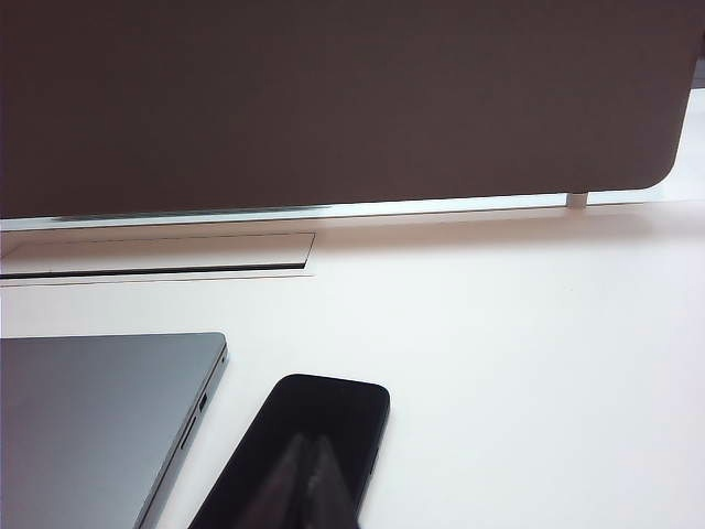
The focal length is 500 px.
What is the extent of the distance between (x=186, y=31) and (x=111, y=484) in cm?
44.6

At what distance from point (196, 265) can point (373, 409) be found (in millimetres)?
311

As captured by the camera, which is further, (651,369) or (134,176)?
(134,176)

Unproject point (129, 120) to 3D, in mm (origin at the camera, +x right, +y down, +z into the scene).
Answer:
(-264, -164, 581)

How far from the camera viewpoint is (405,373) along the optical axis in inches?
14.37

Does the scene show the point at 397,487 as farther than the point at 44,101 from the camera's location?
No

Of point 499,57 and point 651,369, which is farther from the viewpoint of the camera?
point 499,57

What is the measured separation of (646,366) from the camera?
1.164ft

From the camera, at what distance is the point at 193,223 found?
0.661 metres

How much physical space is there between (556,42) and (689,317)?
0.983 ft

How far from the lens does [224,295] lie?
0.485 meters

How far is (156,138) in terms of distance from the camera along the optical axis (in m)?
0.590

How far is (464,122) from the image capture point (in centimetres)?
56.3

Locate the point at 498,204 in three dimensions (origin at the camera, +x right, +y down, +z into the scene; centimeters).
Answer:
(18.0, -7.5, 64.5)

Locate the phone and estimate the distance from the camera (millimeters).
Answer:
[331, 403], 325 millimeters

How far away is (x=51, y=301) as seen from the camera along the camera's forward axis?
1.628 ft

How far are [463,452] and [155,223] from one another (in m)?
0.522

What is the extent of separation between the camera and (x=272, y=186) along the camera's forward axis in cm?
61.5
